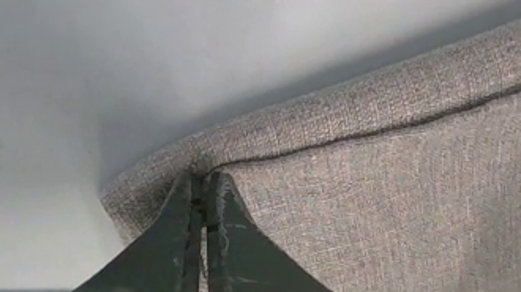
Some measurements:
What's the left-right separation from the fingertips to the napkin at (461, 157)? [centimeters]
Close to 6.8 centimeters right.

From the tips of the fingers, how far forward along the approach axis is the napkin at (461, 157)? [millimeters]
I'd say 11 millimeters.

